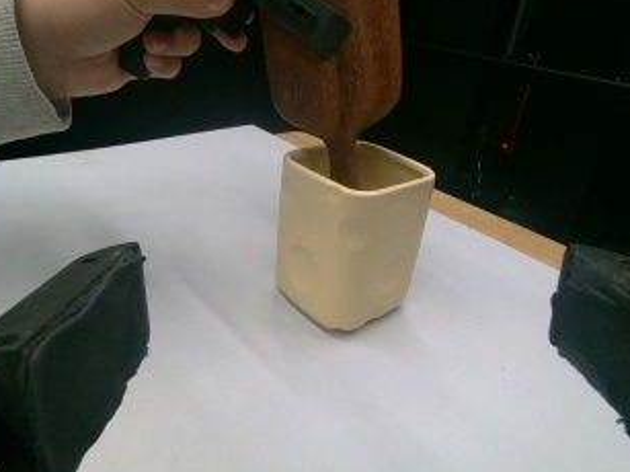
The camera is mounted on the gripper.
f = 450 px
- Would the point at (93,403) be more than 3 centimetres from the camera in this shot? Answer in JSON.
- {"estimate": true}
- Do you have the cup in sight? Answer in JSON.
- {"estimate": true}
- what depth is the point at (501,259) at
(in centimeters) Answer in JSON.
- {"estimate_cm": 42.3}
